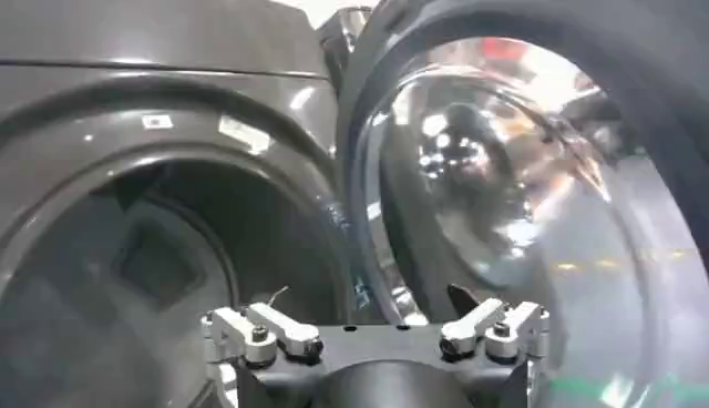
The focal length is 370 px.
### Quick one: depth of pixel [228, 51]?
54.4 cm.

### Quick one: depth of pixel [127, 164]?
39.2 cm.

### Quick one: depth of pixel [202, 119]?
45.9 cm.

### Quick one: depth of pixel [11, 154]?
32.5 cm.

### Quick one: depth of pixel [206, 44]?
52.0 cm.

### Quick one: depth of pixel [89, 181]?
36.3 cm.

